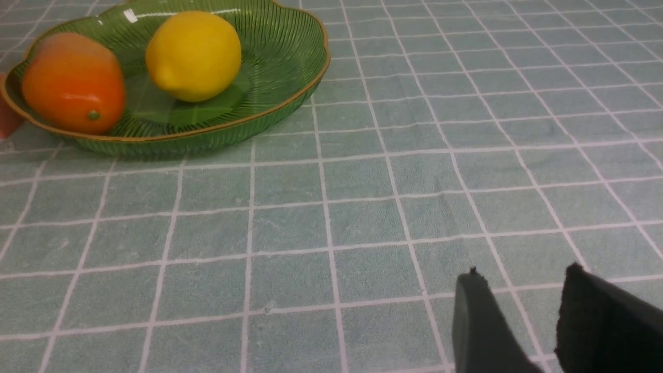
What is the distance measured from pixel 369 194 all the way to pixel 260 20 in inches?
9.77

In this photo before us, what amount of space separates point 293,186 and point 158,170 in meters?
0.098

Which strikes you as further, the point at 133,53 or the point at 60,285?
the point at 133,53

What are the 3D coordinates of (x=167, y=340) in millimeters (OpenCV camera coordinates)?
(-88, 73, 237)

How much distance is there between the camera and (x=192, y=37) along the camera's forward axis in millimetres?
359

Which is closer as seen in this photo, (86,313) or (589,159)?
(86,313)

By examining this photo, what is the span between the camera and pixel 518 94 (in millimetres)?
407

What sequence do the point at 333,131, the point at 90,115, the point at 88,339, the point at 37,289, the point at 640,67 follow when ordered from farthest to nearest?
1. the point at 640,67
2. the point at 333,131
3. the point at 90,115
4. the point at 37,289
5. the point at 88,339

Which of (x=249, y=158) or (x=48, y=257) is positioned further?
(x=249, y=158)

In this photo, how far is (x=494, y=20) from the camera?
52.1cm

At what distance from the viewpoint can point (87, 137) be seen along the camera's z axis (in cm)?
30.3

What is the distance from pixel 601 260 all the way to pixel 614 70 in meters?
0.243

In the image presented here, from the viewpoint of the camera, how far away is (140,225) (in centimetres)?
29.5

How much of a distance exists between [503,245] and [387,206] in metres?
0.074

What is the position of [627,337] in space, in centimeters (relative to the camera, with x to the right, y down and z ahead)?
(5.5, 2.8, 9.1)

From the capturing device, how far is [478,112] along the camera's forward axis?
0.388 meters

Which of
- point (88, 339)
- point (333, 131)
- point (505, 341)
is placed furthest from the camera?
point (333, 131)

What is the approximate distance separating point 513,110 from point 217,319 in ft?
0.935

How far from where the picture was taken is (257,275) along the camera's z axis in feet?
0.872

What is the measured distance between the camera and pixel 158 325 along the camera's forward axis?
9.57 inches

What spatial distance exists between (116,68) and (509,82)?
1.071 ft

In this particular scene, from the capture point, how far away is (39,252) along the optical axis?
0.913 feet

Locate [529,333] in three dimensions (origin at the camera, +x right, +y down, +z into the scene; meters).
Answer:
(0.095, 0.070, 0.238)
